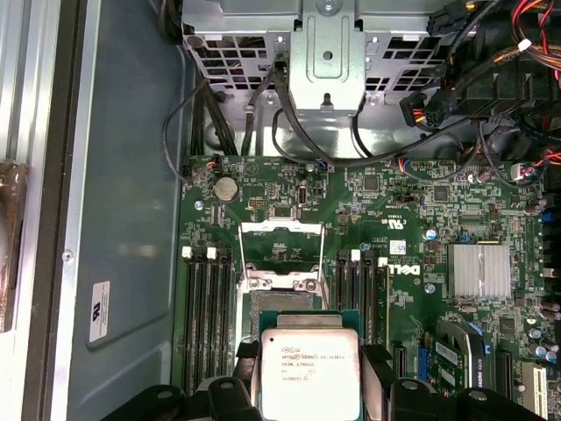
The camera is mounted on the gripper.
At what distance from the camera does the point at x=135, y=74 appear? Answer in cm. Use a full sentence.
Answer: In camera coordinates, the point at x=135, y=74 has a depth of 21.6 centimeters.
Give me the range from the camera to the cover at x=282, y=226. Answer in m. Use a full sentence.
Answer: The cover at x=282, y=226 sits 0.294 meters from the camera.
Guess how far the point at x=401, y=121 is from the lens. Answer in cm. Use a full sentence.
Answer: The range from the camera to the point at x=401, y=121 is 31.0 centimeters.
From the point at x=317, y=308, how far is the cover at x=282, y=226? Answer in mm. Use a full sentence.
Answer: The real-world distance between the point at x=317, y=308 and the cover at x=282, y=226 is approximately 73 millimeters.
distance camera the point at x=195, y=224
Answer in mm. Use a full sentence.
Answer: The distance from the camera to the point at x=195, y=224 is 298 millimeters.
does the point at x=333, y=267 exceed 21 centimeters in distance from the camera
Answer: yes
